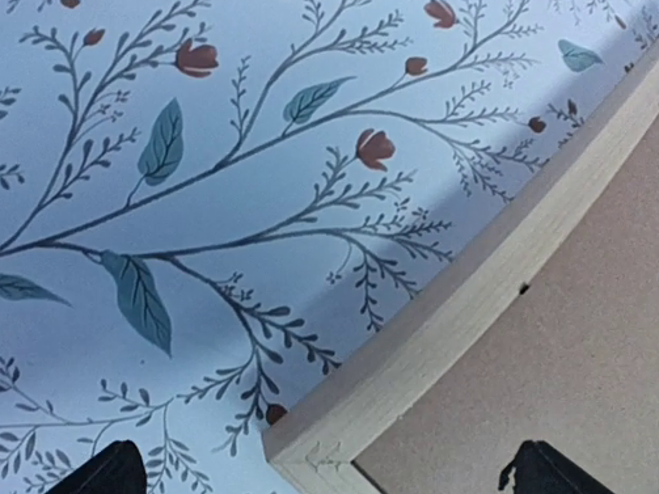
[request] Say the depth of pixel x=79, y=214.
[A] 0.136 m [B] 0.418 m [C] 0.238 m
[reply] [A] 0.136 m
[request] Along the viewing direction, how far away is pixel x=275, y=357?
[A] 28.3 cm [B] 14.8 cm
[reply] [B] 14.8 cm
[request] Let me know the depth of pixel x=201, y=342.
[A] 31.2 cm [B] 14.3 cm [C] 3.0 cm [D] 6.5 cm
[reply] [B] 14.3 cm
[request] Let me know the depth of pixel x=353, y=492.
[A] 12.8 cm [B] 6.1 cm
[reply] [A] 12.8 cm
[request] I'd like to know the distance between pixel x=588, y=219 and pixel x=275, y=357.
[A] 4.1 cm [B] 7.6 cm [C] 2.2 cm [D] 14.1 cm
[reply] [D] 14.1 cm
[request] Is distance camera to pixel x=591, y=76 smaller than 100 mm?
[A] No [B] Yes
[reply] [A] No
